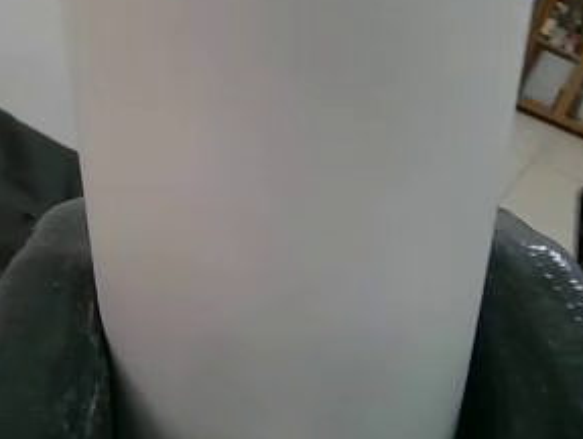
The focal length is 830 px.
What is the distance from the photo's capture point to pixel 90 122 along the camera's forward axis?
0.198 ft

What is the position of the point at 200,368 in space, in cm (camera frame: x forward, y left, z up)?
(6.2, 0.7, -1.1)

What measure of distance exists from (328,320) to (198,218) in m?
0.01

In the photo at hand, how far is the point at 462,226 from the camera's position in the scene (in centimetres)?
6.2

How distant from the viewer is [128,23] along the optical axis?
5.5 cm

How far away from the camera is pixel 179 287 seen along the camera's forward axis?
60 mm

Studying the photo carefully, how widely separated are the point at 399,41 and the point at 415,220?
0.01m

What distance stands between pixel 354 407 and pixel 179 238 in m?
0.02

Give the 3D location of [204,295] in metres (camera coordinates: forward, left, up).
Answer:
(0.060, 0.006, -0.005)

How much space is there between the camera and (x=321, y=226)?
0.06 m

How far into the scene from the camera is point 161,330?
0.06 meters

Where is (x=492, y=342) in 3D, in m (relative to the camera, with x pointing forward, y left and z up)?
(0.068, -0.016, -0.010)

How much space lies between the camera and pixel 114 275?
64 mm

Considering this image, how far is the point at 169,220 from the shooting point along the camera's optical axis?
0.191ft

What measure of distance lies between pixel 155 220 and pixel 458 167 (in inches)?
0.86

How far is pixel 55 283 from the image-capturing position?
0.07 m
